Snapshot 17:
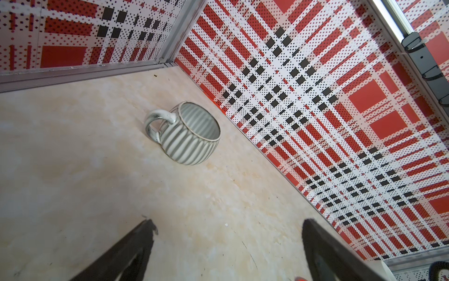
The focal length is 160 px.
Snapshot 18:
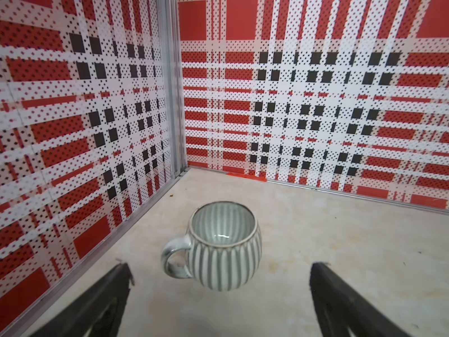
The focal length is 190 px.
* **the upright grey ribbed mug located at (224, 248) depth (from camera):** 203 mm
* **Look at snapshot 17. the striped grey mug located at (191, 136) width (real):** 100 mm
